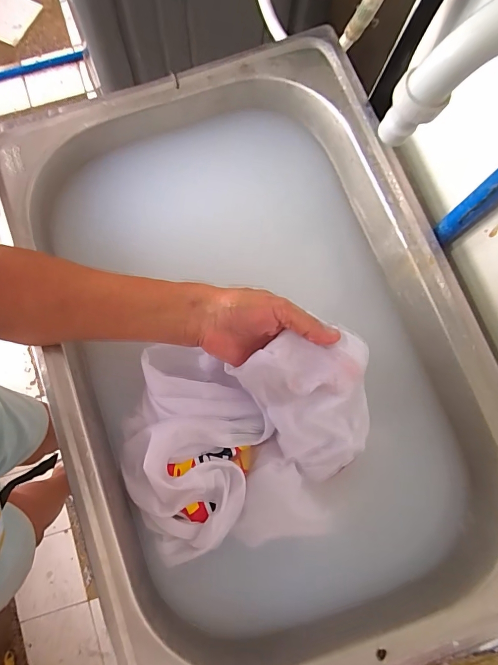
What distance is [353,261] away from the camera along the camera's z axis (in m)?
0.49

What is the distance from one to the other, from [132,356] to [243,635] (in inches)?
13.02

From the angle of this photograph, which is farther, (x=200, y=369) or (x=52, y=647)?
(x=52, y=647)

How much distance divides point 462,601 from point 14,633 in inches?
48.43

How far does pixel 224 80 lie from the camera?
0.44 meters

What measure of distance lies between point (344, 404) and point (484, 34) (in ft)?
0.96

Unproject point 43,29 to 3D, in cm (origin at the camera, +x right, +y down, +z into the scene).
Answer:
(-75.3, -107.0, 137.4)

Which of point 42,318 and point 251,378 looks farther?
point 251,378

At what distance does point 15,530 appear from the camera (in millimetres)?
541

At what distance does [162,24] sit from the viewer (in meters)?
0.78

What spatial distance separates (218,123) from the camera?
448 mm

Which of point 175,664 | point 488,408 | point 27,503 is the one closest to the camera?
point 175,664

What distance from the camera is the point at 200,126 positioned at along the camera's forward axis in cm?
44.7

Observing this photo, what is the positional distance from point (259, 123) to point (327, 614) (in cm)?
51.2

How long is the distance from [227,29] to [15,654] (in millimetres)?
1581

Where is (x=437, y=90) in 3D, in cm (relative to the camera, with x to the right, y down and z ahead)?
(7.5, -9.9, 18.0)

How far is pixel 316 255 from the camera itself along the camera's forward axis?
0.51 m

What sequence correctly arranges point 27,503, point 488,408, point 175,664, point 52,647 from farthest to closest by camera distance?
point 52,647 → point 27,503 → point 488,408 → point 175,664

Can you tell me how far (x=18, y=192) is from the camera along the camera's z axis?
38.2cm

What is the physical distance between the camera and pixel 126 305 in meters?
0.32

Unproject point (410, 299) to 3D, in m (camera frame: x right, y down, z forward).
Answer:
(0.160, -0.030, 0.428)

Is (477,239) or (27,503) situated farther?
(27,503)

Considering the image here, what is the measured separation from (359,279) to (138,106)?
321 mm
